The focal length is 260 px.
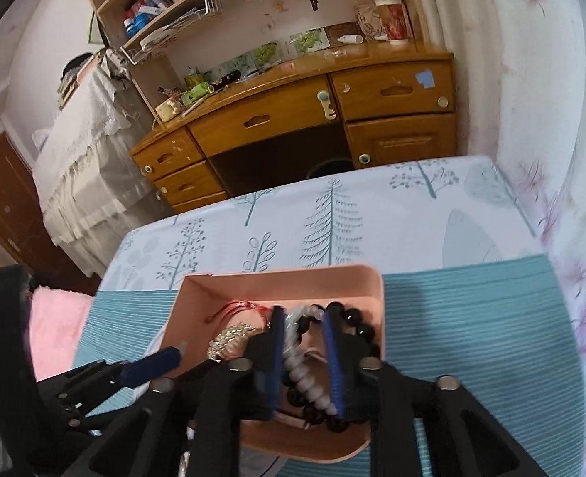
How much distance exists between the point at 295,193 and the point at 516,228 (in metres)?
0.27

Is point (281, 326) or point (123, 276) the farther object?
point (123, 276)

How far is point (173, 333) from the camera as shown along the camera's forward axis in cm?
19.9

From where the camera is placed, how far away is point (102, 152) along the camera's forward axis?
0.87 metres

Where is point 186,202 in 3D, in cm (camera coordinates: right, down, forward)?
(-47.6, -16.5, 106.3)

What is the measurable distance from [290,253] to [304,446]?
0.18 m

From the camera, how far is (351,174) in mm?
315

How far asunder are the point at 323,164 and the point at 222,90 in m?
0.52

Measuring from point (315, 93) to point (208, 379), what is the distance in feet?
2.38

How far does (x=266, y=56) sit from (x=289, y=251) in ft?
3.82

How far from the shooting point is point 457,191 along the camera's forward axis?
9.25 inches

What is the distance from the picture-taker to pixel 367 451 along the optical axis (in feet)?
0.39

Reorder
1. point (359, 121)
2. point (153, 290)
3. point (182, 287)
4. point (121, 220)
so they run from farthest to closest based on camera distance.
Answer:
1. point (121, 220)
2. point (359, 121)
3. point (153, 290)
4. point (182, 287)

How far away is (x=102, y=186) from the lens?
3.000ft

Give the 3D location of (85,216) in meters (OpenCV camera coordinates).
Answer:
(-1.195, -0.150, 1.102)

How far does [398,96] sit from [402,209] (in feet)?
1.71

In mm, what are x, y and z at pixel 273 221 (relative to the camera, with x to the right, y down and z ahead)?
(-23, -21, 308)

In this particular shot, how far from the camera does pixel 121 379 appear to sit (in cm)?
13.0

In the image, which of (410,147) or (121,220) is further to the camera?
(121,220)

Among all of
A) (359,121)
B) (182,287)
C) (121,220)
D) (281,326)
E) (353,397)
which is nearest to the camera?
(353,397)

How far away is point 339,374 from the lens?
73mm

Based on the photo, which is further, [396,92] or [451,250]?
[396,92]

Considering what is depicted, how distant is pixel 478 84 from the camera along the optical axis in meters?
0.38
